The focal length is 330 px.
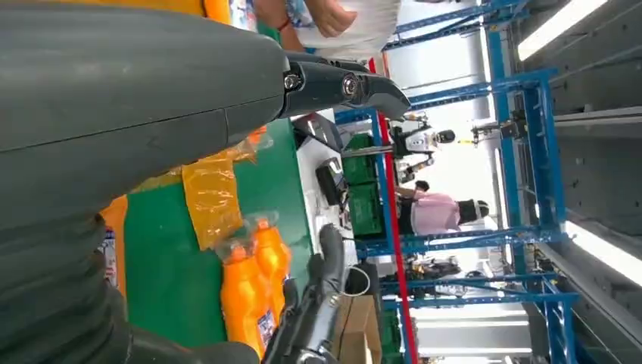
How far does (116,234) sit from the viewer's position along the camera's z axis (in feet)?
0.993

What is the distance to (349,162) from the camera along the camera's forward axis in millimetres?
2567

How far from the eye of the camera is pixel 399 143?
393.0 centimetres

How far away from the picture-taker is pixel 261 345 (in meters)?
0.463

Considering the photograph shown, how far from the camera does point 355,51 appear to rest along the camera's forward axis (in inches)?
35.19

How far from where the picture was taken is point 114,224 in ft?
0.989

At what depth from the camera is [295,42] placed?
89.8 cm

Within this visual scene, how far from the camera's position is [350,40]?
0.856 meters

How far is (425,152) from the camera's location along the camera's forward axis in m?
3.948
